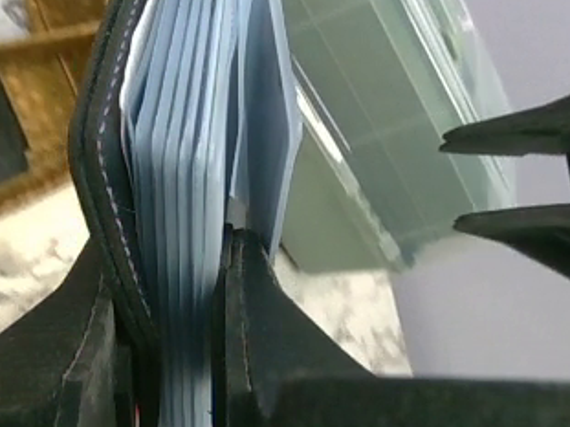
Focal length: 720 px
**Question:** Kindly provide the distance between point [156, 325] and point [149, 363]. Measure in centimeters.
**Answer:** 0.7 centimeters

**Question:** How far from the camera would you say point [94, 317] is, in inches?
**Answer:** 3.7 inches

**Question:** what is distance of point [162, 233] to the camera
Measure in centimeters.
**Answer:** 10.1 centimeters

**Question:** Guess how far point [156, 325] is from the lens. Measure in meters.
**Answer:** 0.109 meters

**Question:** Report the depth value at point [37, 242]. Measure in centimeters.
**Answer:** 44.1 centimeters

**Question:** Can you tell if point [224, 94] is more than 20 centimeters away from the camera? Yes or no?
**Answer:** no

